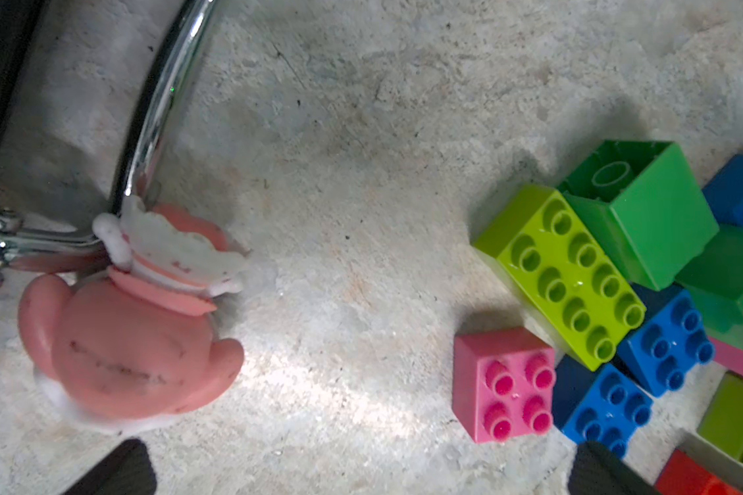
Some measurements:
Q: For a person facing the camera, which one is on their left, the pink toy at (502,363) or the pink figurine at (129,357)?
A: the pink toy
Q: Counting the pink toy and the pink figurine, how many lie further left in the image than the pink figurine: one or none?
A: none
